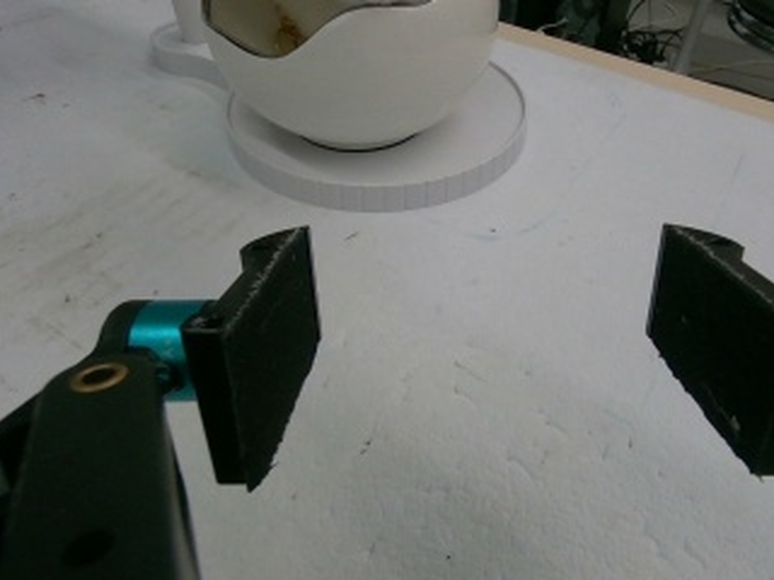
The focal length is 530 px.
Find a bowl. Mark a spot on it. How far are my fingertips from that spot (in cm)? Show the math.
Where the fingertips would meet: pixel (483, 320), depth ≈ 11.2 cm
Bowl: pixel (354, 85), depth ≈ 20.9 cm
Ahead = object depth - fingertip depth = 20.9 - 11.2 = 9.7 cm
Right of the fingertips ≈ -4.4 cm
Down from the fingertips ≈ -8.8 cm
Total distance = √(ahead² + right² + down²) = √(9.7² + (-4.4)² + (-8.8)²) = 13.8 cm
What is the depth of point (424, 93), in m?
0.22
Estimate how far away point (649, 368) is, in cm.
19.6
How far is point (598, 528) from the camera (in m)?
0.16
